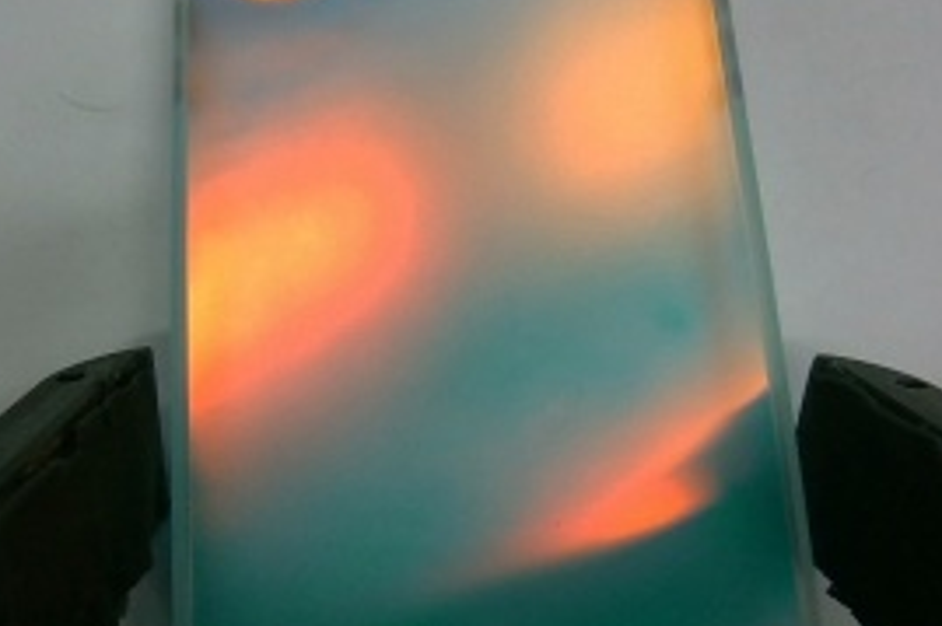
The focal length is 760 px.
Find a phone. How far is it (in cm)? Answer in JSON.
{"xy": [492, 540], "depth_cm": 8.3}
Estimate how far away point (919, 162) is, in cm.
10.5
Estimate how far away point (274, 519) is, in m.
0.084
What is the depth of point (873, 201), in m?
0.104
